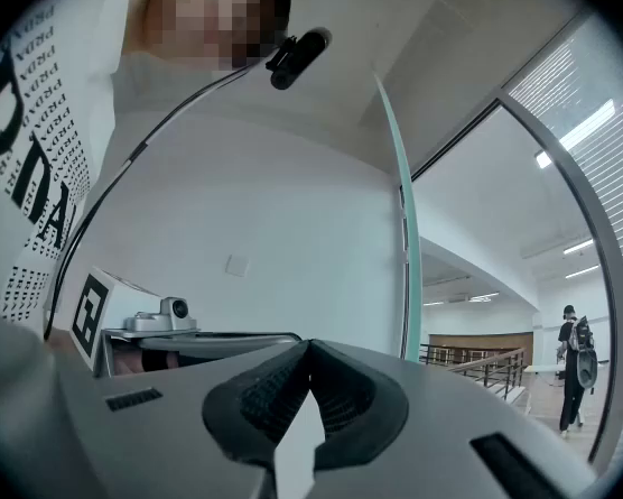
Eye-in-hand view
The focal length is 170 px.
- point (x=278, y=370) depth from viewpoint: 7 centimetres
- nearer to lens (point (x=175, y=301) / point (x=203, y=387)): Point (x=203, y=387)
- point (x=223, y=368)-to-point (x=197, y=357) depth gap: 2 centimetres
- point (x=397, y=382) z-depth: 5 centimetres
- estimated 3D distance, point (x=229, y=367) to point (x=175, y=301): 11 centimetres
